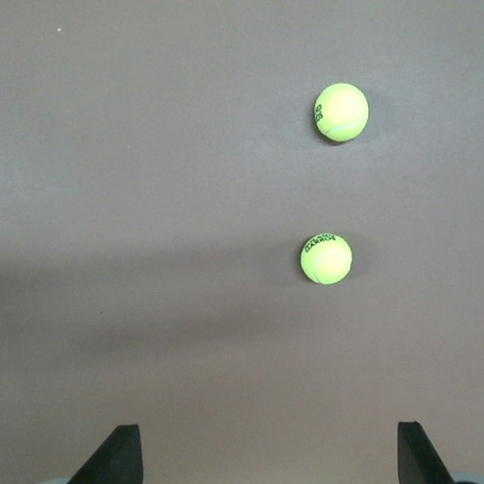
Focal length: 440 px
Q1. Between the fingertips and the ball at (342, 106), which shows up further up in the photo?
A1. The ball at (342, 106)

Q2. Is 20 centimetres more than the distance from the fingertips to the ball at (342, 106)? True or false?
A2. False

